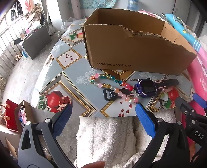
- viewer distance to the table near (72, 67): 20.2 cm.
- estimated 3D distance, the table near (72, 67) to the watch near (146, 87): 19.1 cm.
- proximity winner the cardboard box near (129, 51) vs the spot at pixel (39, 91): The cardboard box near (129, 51).
